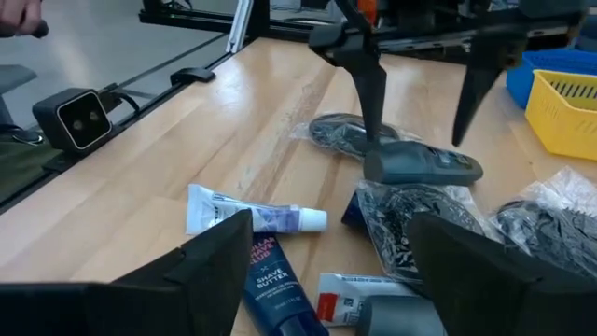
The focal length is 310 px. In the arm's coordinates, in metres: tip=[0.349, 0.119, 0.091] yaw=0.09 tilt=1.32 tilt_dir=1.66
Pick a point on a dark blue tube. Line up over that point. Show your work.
Dark blue tube: at (275, 289)
Going straight down, the gripper lands at: (317, 323)
Gap right in the image: about -0.022 m
Gap up in the image: about 0.017 m
Image right, in the arm's axes = (cos(yaw), sin(yaw)) = (cos(0.09), sin(0.09)) = (0.996, 0.090)
Image up, in the arm's axes = (-sin(yaw), cos(yaw)) = (-0.090, 0.996)
Move = gap right * image right + gap up * image up = -0.022 * (0.996, 0.090) + 0.017 * (-0.090, 0.996) = (-0.023, 0.015) m
Target = tip + move = (0.349, 0.119) + (-0.023, 0.015) = (0.326, 0.134) m
Distance to move = sqrt((-0.023)^2 + 0.015^2) = 0.027 m
Lined up already (within 0.02 m)? 0.027 >= 0.02, so no
